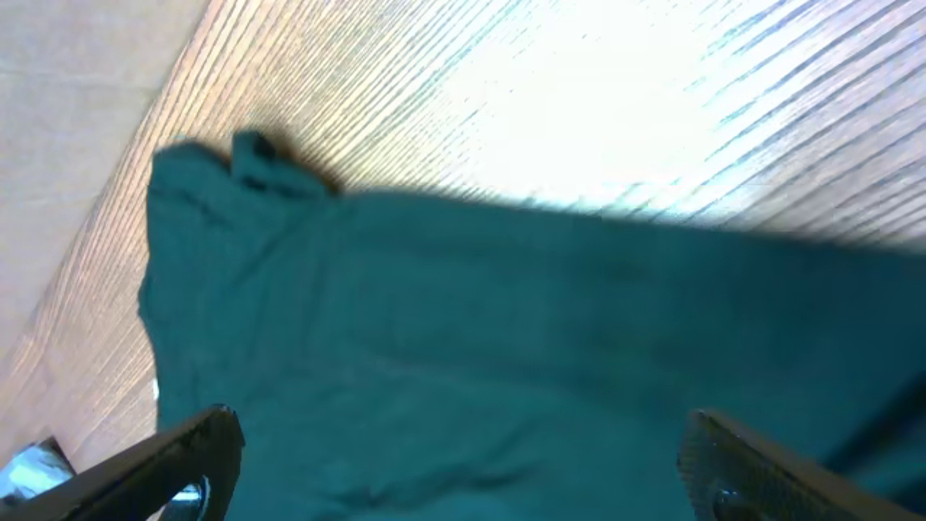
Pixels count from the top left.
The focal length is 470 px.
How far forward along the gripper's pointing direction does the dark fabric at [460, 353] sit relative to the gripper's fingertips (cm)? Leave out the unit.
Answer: 18.0
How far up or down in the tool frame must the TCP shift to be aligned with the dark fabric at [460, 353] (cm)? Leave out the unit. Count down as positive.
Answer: 11.1
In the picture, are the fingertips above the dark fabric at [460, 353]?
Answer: no
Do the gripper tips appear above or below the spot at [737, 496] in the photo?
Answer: above
